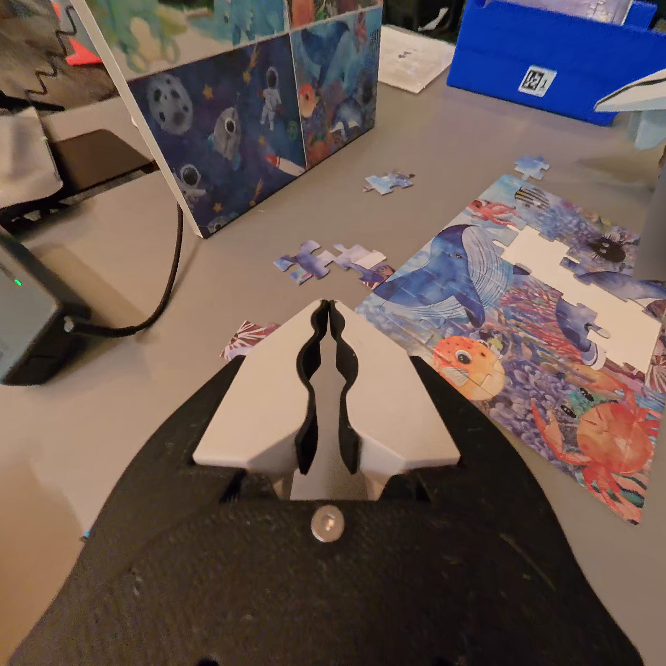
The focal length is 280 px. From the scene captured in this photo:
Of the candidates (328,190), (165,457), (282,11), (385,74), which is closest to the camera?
(165,457)

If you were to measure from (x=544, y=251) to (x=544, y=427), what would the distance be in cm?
18.7

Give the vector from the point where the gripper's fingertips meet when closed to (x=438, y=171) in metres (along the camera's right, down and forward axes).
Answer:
(0.130, -0.185, 0.192)

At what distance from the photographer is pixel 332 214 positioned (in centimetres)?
28.7

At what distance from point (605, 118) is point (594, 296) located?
0.40m

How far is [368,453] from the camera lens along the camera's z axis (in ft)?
0.23

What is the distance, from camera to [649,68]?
38.0 cm

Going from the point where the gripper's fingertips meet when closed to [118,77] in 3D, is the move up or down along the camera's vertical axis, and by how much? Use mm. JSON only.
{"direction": "up", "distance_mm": 136}

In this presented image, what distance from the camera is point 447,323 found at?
228mm

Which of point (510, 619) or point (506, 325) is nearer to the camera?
point (510, 619)

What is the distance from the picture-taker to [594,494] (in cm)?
17.0

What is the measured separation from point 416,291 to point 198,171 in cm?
20.2

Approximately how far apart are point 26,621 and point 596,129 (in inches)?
30.67

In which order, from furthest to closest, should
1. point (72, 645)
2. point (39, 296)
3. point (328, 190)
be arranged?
point (328, 190)
point (39, 296)
point (72, 645)

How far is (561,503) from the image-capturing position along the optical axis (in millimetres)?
166

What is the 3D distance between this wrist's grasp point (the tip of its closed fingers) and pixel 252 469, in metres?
0.10

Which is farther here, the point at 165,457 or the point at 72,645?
the point at 165,457

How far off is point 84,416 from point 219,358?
83mm

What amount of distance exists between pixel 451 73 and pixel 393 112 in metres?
0.16

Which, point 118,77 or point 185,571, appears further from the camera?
point 118,77

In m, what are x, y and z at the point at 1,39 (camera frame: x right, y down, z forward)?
(-2.455, -2.177, 2.070)

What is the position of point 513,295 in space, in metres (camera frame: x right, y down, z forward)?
(0.160, -0.034, 0.248)

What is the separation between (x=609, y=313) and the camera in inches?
9.69

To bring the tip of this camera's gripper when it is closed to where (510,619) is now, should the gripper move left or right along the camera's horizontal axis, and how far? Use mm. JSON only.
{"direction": "right", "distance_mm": 25}

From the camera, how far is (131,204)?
0.886 feet

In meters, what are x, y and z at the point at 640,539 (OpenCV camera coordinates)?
(0.176, 0.118, 0.160)

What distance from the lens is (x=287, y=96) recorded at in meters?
0.26
